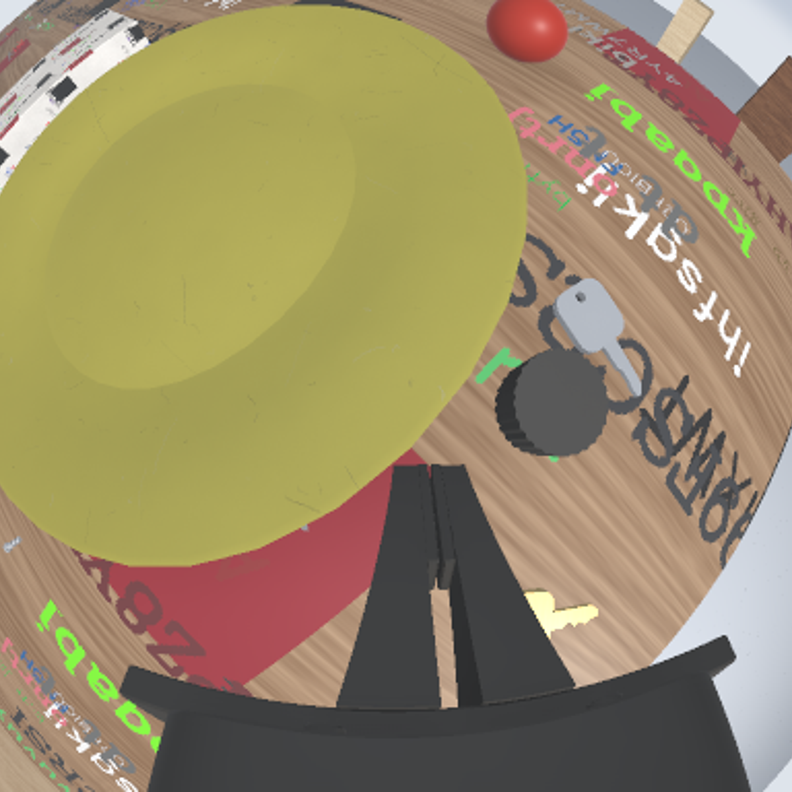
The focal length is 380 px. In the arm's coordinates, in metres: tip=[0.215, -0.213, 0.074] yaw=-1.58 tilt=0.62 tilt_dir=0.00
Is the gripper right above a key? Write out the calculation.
Key: pixel (595, 326)
Going straight down, the gripper lands at: (421, 473)
Offset right in the picture ≈ 0.061 m
Offset up in the picture ≈ 0.048 m
Picture right, in the arm's axes = (cos(yaw), sin(yaw)) = (cos(-1.58), sin(-1.58)) = (-0.009, -1.000)
Picture up, in the arm's axes = (-sin(yaw), cos(yaw)) = (1.000, -0.009)
Move = offset right * picture right + offset up * picture up = 0.061 * (-0.009, -1.000) + 0.048 * (1.000, -0.009) = (0.047, -0.061) m
Goal = tip + move = (0.215, -0.213) + (0.047, -0.061) = (0.262, -0.274) m
Length of the move = sqrt(0.047^2 + (-0.061)^2) = 0.077 m
Lined up (within 0.02 m)? 0.077 >= 0.02, so no
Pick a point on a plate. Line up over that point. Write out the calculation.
Plate: pixel (238, 281)
Going straight down, the gripper lands at: (421, 473)
Offset right in the picture ≈ -0.062 m
Offset up in the picture ≈ 0.061 m
Picture right, in the arm's axes = (cos(yaw), sin(yaw)) = (cos(-1.58), sin(-1.58)) = (-0.009, -1.000)
Picture up, in the arm's axes = (-sin(yaw), cos(yaw)) = (1.000, -0.009)
Move = offset right * picture right + offset up * picture up = -0.062 * (-0.009, -1.000) + 0.061 * (1.000, -0.009) = (0.062, 0.061) m
Goal = tip + move = (0.215, -0.213) + (0.062, 0.061) = (0.277, -0.152) m
Length of the move = sqrt(0.062^2 + 0.061^2) = 0.087 m
Lined up before the move (within 0.02 m)? 0.087 >= 0.02, so no
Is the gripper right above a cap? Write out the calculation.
Cap: pixel (553, 405)
Going straight down, the gripper lands at: (421, 473)
Offset right in the picture ≈ 0.035 m
Offset up in the picture ≈ 0.018 m
Picture right, in the arm's axes = (cos(yaw), sin(yaw)) = (cos(-1.58), sin(-1.58)) = (-0.009, -1.000)
Picture up, in the arm's axes = (-sin(yaw), cos(yaw)) = (1.000, -0.009)
Move = offset right * picture right + offset up * picture up = 0.035 * (-0.009, -1.000) + 0.018 * (1.000, -0.009) = (0.018, -0.035) m
Goal = tip + move = (0.215, -0.213) + (0.018, -0.035) = (0.233, -0.248) m
Length of the move = sqrt(0.018^2 + (-0.035)^2) = 0.039 m
Lined up (within 0.02 m)? 0.039 >= 0.02, so no
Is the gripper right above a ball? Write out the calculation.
Ball: pixel (526, 29)
Going straight down, the gripper lands at: (421, 473)
Offset right in the picture ≈ 0.053 m
Offset up in the picture ≈ 0.191 m
Picture right, in the arm's axes = (cos(yaw), sin(yaw)) = (cos(-1.58), sin(-1.58)) = (-0.009, -1.000)
Picture up, in the arm's axes = (-sin(yaw), cos(yaw)) = (1.000, -0.009)
Move = offset right * picture right + offset up * picture up = 0.053 * (-0.009, -1.000) + 0.191 * (1.000, -0.009) = (0.191, -0.055) m
Goal = tip + move = (0.215, -0.213) + (0.191, -0.055) = (0.406, -0.268) m
Length of the move = sqrt(0.191^2 + (-0.055)^2) = 0.199 m
Lined up (within 0.02 m)? 0.199 >= 0.02, so no
